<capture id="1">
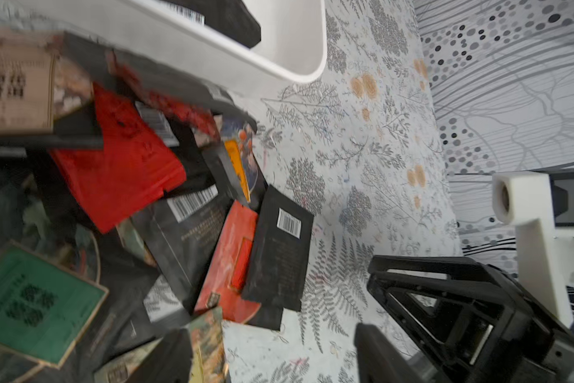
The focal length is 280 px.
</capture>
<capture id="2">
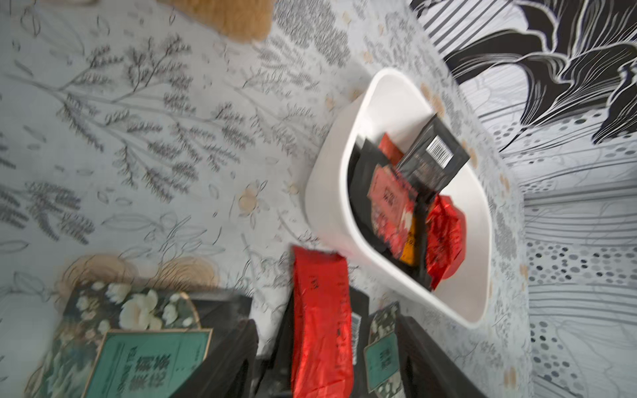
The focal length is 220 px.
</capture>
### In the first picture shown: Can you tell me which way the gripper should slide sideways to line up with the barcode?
left

